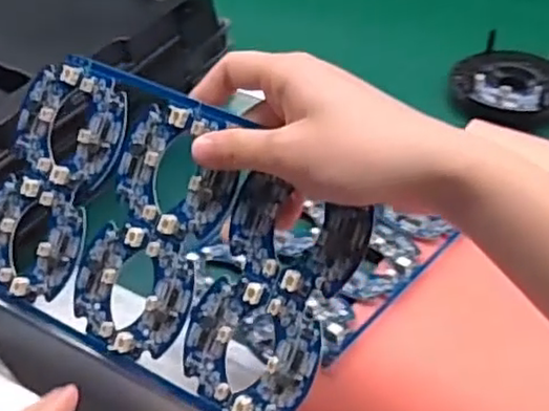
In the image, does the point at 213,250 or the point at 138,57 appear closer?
the point at 213,250

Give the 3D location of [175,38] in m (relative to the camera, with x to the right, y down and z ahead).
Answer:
(-0.079, -0.135, 0.558)

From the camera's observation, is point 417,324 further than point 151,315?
Yes

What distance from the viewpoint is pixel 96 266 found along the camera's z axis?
36.5 cm

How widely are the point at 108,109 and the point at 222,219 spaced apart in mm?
88

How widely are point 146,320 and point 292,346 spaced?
79mm

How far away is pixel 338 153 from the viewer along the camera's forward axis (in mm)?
292

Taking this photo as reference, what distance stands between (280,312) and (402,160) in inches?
3.83

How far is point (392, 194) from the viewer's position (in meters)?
0.288

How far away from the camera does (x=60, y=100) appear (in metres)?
0.378

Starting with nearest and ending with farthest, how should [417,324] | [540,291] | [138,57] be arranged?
[540,291], [417,324], [138,57]

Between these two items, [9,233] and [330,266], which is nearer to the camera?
[330,266]

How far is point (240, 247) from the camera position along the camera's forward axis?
1.112 ft

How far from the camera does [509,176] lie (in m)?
0.265

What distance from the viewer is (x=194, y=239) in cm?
34.9

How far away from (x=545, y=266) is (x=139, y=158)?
20.2 centimetres

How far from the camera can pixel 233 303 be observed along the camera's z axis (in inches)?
13.35

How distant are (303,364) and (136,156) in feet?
0.442

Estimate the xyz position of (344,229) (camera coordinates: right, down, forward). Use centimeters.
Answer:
(3.2, 1.1, 32.3)

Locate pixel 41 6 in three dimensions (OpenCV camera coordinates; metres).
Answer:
(-0.200, -0.171, 0.592)

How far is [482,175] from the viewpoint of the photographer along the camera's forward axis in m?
0.269

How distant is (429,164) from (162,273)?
148 mm

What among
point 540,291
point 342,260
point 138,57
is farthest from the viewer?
point 138,57
